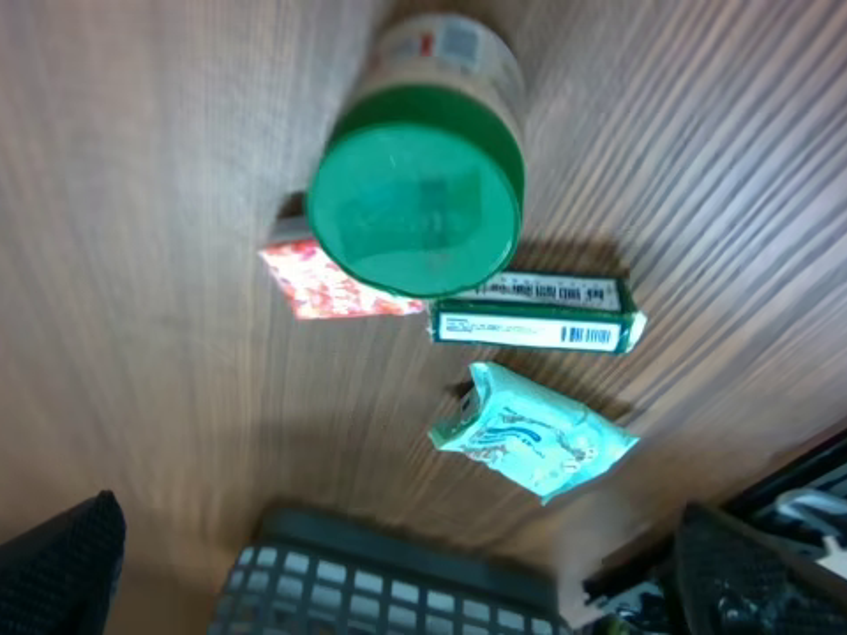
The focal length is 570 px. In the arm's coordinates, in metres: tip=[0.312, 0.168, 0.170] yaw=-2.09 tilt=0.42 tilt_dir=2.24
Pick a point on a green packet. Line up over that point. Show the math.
Green packet: at (532, 433)
Going straight down, the gripper lands at: (459, 177)
Error right in the picture ≈ 0.054 m
Error up in the picture ≈ -0.214 m
Picture right, in the arm's axes = (cos(yaw), sin(yaw)) = (cos(-2.09), sin(-2.09)) = (-0.496, -0.868)
Picture up, in the arm's axes = (-sin(yaw), cos(yaw)) = (0.868, -0.496)
Move = error right × picture right + error up × picture up = 0.054 × (-0.496, -0.868) + (-0.214) × (0.868, -0.496) = (-0.213, 0.059) m
Goal = tip + move = (0.312, 0.168) + (-0.213, 0.059) = (0.099, 0.227) m
Distance to move = √((-0.213)² + 0.059²) = 0.221 m
Lined up already (within 0.02 m)? 0.221 ≥ 0.02, so no
